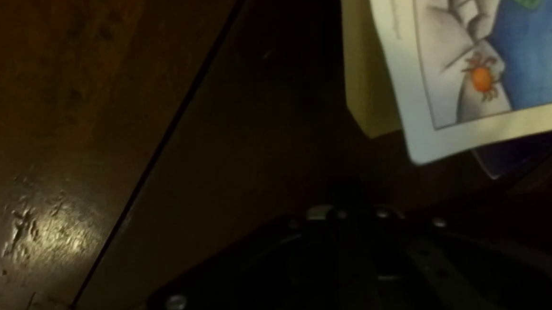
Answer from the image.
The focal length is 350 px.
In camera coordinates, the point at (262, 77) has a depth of 19.3 cm.
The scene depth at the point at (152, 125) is 20.9 cm.
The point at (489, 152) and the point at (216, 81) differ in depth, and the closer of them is the point at (216, 81).
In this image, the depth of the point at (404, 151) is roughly 22.3 cm.
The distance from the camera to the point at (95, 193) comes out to 23.9 cm.
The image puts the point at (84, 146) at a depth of 21.9 cm.
